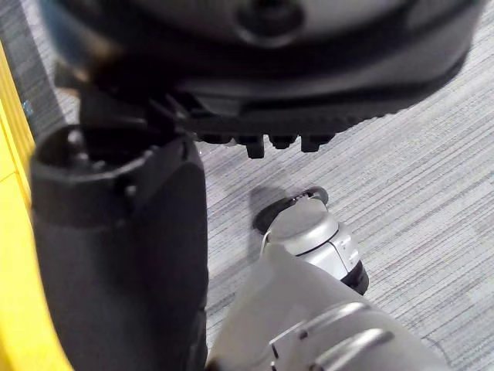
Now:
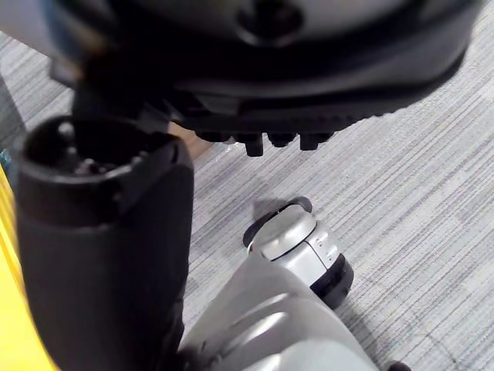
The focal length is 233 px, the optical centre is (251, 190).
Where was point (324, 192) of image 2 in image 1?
[342, 185]
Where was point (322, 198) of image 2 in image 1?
[339, 191]
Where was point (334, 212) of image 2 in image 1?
[349, 206]
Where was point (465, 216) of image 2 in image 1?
[482, 228]
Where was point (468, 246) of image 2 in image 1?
[479, 258]
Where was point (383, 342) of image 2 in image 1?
hidden
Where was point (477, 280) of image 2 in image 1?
[482, 292]
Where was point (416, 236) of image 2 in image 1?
[429, 241]
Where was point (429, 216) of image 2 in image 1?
[446, 223]
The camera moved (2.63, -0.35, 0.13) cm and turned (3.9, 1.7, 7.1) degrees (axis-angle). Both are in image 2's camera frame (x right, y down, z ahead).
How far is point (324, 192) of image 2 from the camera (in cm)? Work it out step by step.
Same point in image 1: (342, 185)
Lens distortion: small
Without the rotation = (342, 185) rotated by (-3.9, -1.7, -7.1) degrees = (334, 190)
Parallax in x = 334 - 324 = 10 px
Pixels from centre = 334 - 251 = 83 px
Depth = (focal length * move right - pixels from centre * move ahead) / parallax = (233 * 2.63 - 83 * 0.13) / 10 = (612.79 - 10.79) / 10 = 602 / 10 = 60.2 cm
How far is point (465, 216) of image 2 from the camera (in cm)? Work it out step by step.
Same point in image 1: (482, 228)
Lens distortion: small
Without the rotation = (482, 228) rotated by (-3.9, -1.7, -7.1) degrees = (474, 215)
Parallax in x = 474 - 465 = 9 px, too small to triangulate
Estimated depth ≈ 55.8 cm
